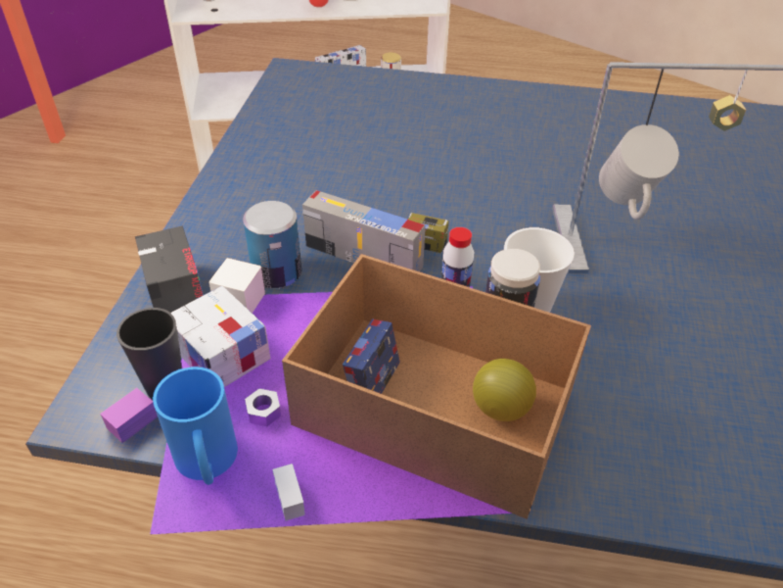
<question>depth from camera for the cup at (150,334)
Use meters. Number only.</question>
<answer>0.897</answer>
<question>depth from camera for the bottle at (458,258)
Use meters. Number only.</question>
<answer>0.995</answer>
<question>depth from camera for the box at (361,231)
Use meters. Number only.</question>
<answer>1.052</answer>
<question>depth from camera for the point at (389,392)
Use meters. Number only.</question>
<answer>0.921</answer>
<question>depth from camera for the point at (314,180)
Use meters. Number only.</question>
<answer>1.258</answer>
<question>depth from camera for the point at (458,217)
Use meters. Number only.</question>
<answer>1.190</answer>
